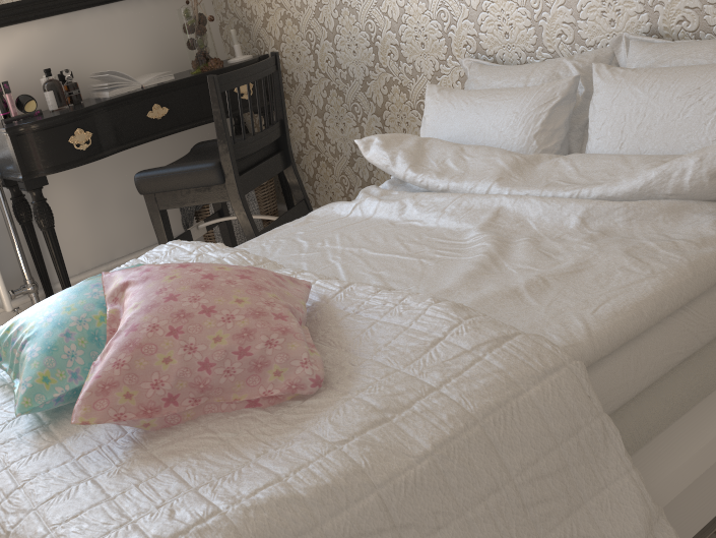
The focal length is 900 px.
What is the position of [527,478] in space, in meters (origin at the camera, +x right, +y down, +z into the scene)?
(0.21, 0.26, 1.14)

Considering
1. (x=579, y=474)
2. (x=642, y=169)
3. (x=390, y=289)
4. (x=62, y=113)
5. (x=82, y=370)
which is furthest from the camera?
(x=62, y=113)

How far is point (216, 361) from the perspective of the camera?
4.19 ft

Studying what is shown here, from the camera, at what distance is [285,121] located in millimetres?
3150

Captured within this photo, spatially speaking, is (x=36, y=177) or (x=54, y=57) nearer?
(x=36, y=177)

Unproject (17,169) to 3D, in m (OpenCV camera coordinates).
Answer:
(-1.20, -0.35, 3.10)

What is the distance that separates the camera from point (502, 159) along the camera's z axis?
2.09 metres

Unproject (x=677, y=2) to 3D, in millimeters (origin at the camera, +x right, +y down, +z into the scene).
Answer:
(768, -639, 2127)

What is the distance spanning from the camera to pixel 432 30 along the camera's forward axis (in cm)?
282

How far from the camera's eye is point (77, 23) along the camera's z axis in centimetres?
347

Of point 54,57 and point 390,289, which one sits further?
point 54,57

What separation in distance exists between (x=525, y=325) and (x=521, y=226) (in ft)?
1.52

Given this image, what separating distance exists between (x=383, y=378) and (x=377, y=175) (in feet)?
7.05

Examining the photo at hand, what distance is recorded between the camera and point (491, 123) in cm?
229

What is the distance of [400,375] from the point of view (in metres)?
1.24

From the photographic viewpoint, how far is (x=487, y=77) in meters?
2.49

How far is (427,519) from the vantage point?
109 centimetres

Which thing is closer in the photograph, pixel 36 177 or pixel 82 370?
pixel 82 370

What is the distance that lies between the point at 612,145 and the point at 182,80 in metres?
1.90

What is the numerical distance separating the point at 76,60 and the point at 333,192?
3.78 ft

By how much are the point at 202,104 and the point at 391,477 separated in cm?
258

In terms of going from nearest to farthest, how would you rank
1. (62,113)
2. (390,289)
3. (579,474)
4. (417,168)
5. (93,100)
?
(579,474) → (390,289) → (417,168) → (62,113) → (93,100)

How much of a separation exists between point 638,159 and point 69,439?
47.7 inches
